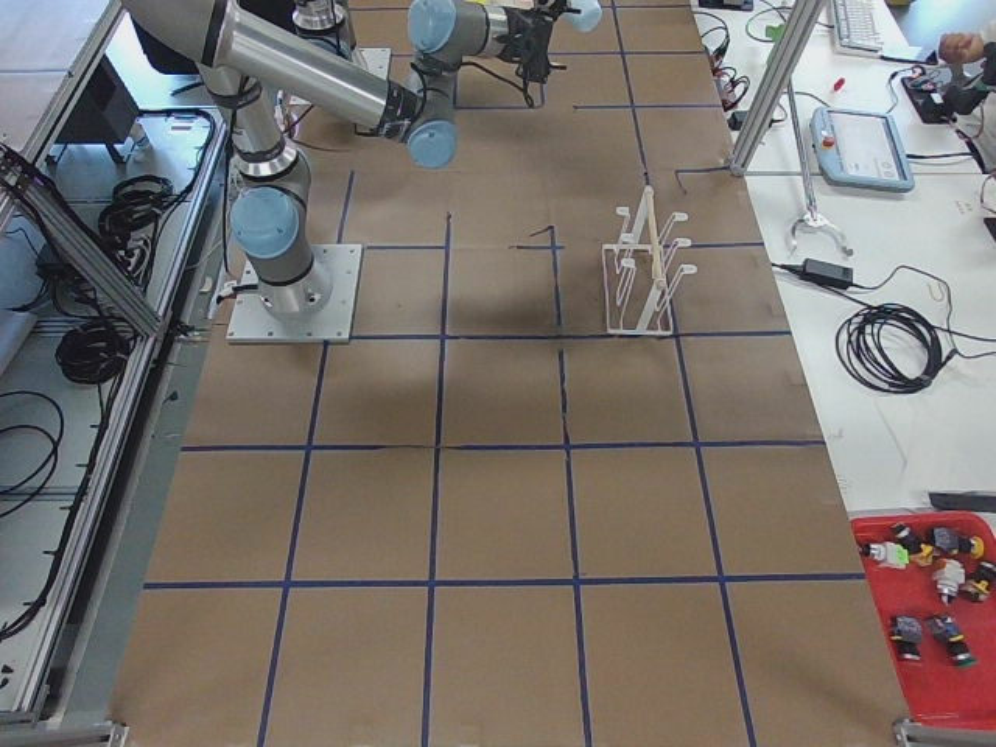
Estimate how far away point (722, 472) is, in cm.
103.0
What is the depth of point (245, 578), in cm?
95.1
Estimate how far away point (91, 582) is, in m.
1.716
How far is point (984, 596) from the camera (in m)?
0.970
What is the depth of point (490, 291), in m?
1.238
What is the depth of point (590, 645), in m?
0.897
